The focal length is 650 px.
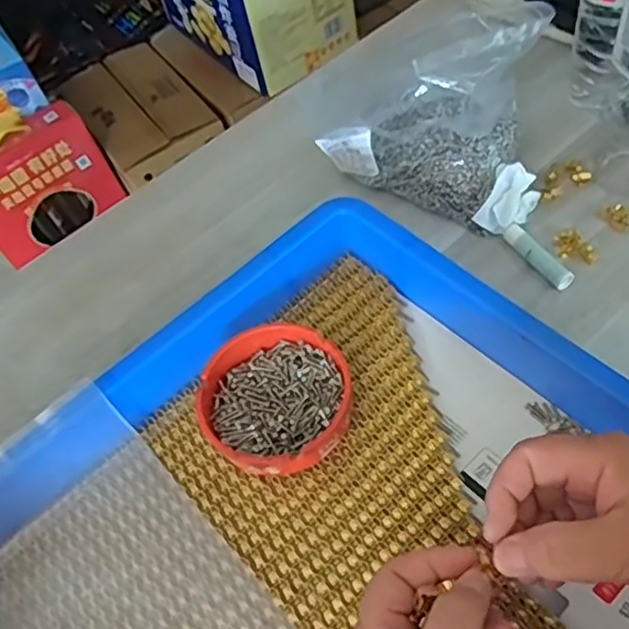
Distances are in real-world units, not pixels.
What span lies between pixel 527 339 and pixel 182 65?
4.893ft

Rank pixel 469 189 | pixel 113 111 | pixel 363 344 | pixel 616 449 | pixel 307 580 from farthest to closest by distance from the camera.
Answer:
pixel 113 111, pixel 469 189, pixel 363 344, pixel 307 580, pixel 616 449

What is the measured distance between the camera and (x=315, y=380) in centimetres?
43.3

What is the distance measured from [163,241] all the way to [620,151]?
0.393 m

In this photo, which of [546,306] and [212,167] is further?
[212,167]

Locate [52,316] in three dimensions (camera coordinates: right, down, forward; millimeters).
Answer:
(-216, 4, 571)

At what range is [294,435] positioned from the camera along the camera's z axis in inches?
16.15

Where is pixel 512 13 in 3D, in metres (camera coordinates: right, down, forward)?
(0.209, -0.313, 0.695)

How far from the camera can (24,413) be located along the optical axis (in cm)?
52.7

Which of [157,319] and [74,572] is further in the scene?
[157,319]

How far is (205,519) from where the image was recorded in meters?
0.409

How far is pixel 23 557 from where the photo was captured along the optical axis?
41.5 centimetres

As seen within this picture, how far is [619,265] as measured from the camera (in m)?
0.498

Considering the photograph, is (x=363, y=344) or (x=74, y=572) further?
(x=363, y=344)

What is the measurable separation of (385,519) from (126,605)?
16.2 centimetres

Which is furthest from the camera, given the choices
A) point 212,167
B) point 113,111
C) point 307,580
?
point 113,111

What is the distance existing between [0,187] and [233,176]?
3.356ft

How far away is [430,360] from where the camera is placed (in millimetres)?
448

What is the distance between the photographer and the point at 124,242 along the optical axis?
58.0 cm

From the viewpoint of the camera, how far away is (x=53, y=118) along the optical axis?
1.442 metres

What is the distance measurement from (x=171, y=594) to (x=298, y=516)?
0.086 meters

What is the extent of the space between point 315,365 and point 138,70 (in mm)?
1450

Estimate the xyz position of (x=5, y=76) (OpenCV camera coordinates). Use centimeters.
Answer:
(-60.6, -46.4, 141.2)
